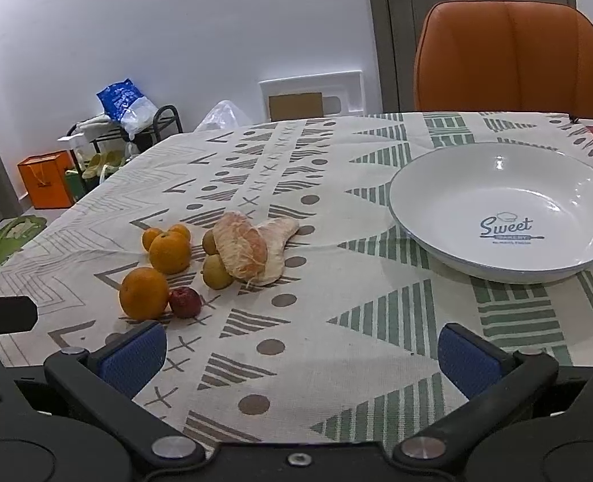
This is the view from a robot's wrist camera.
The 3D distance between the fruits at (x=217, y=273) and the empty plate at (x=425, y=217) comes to 178 mm.
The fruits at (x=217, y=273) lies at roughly 331 mm from the camera.
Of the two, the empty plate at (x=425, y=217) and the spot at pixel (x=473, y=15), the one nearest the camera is the empty plate at (x=425, y=217).
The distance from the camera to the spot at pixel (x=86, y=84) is 2015 mm.
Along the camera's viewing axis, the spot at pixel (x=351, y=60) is 1689 mm out.
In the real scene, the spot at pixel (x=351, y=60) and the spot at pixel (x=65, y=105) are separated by 1637 mm, point to point.
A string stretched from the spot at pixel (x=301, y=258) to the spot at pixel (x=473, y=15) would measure 698 mm.
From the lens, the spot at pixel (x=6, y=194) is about 2332 mm away.
